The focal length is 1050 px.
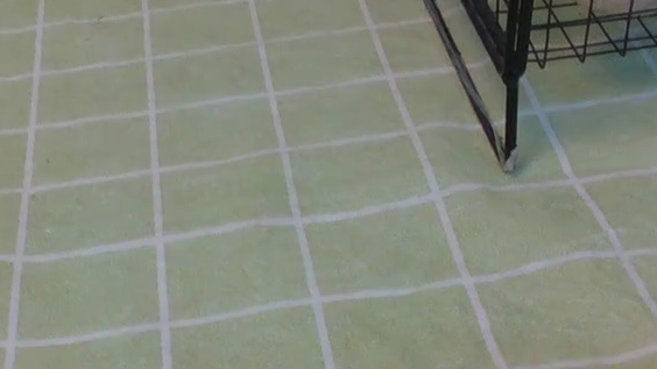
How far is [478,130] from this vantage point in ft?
1.286

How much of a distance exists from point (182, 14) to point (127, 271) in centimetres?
16.8

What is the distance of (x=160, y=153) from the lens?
393 mm

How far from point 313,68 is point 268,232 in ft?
0.336

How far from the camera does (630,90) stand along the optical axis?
40.7 centimetres

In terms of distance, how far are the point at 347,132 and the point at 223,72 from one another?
0.068 m

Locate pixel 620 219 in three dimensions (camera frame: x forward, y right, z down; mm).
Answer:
(351, 95, 12)

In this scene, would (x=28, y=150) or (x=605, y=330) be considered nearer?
(x=605, y=330)

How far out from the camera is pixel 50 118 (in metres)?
0.415

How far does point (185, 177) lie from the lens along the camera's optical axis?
14.96 inches

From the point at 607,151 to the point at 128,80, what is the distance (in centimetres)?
19.1

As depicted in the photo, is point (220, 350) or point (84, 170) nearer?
point (220, 350)

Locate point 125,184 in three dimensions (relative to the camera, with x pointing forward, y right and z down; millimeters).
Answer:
(379, -74, 0)

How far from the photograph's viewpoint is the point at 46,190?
379 mm

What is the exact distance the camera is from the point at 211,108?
0.414m

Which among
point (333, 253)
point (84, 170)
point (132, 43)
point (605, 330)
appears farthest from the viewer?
point (132, 43)

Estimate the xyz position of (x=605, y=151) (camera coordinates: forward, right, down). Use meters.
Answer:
(0.379, 0.097, -0.011)

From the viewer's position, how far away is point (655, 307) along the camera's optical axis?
1.047 ft

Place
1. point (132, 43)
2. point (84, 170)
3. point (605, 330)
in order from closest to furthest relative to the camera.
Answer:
point (605, 330) < point (84, 170) < point (132, 43)

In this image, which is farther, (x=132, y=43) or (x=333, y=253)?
(x=132, y=43)

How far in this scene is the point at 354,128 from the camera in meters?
0.398

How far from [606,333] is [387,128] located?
0.122 meters

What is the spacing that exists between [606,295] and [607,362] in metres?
0.027
